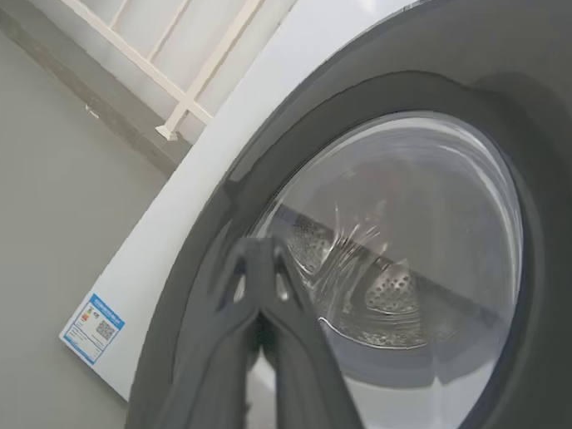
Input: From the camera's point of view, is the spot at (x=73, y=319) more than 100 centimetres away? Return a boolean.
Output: False
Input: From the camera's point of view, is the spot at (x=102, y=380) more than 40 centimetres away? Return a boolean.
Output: True
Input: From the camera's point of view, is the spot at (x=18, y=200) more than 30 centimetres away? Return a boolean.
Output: True
